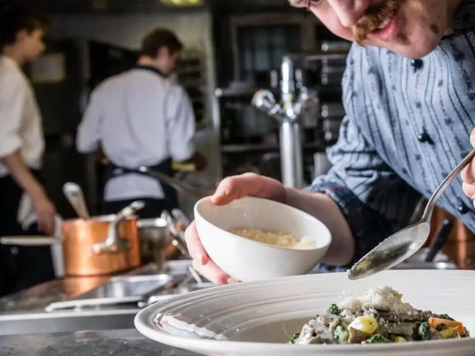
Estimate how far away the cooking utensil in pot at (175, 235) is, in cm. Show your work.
Opposite edges: (169, 210), (188, 256)
Actual span ~ 15.1 cm
Apparent span = sqrt((188 - 169)**2 + (256 - 210)**2) = 50 px
Focal length ~ 750 px
Depth = focal length * actual span / apparent span = 750 * 15.1 / 50 = 226.5 cm
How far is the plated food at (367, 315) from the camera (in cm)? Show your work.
Opposite edges: (290, 338), (468, 333)
Actual span ~ 16.6 cm
Apparent span = sqrt((468 - 290)**2 + (338 - 333)**2) = 178 px
Depth = focal length * actual span / apparent span = 750 * 16.6 / 178 = 69.9 cm
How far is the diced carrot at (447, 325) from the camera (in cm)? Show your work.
Opposite edges: (429, 324), (465, 330)
Actual span ~ 3.6 cm
Apparent span = sqrt((465 - 429)**2 + (330 - 324)**2) = 36 px
Depth = focal length * actual span / apparent span = 750 * 3.6 / 36 = 75.0 cm
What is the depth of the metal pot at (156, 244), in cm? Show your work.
Opposite edges: (154, 217), (161, 270)
Actual span ~ 18.4 cm
Apparent span = sqrt((161 - 154)**2 + (270 - 217)**2) = 53 px
Depth = focal length * actual span / apparent span = 750 * 18.4 / 53 = 260.4 cm
